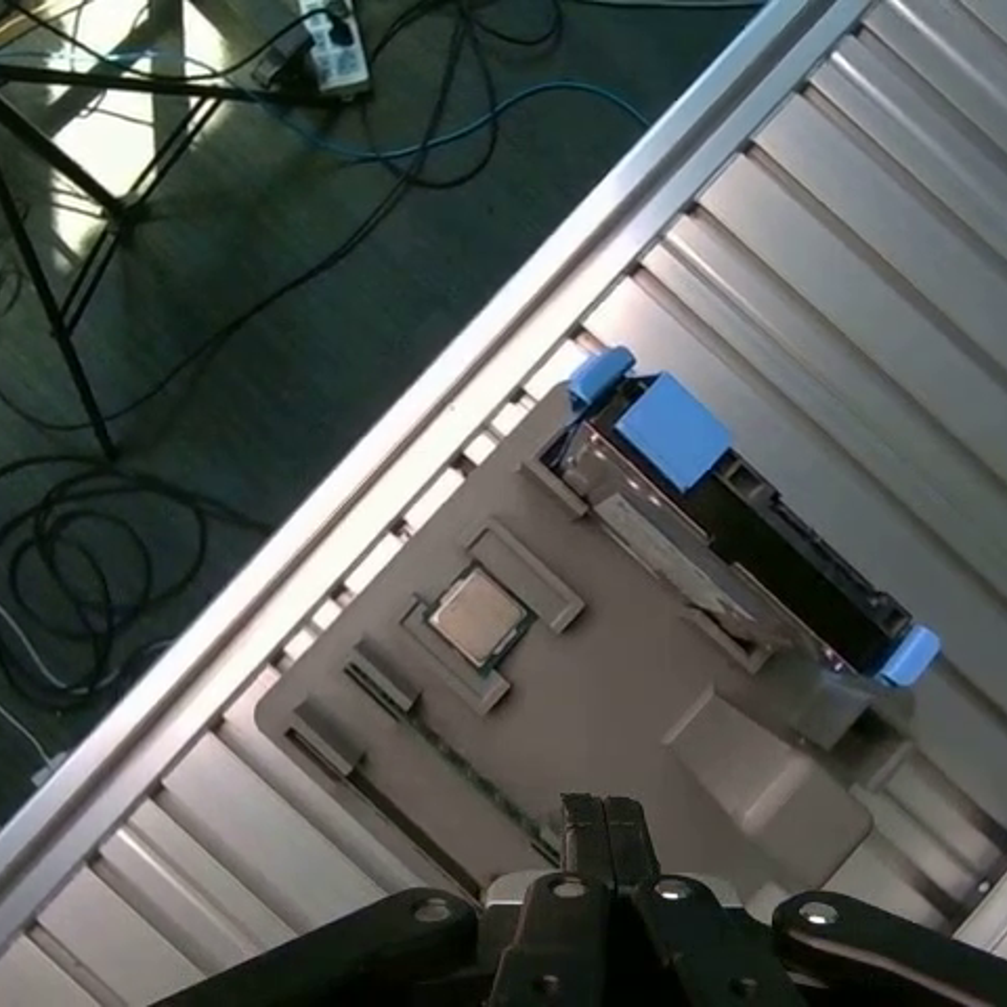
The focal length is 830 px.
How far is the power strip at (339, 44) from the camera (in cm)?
120.4
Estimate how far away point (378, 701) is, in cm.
34.1
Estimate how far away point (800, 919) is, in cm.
10.6
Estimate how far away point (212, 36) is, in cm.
121.3
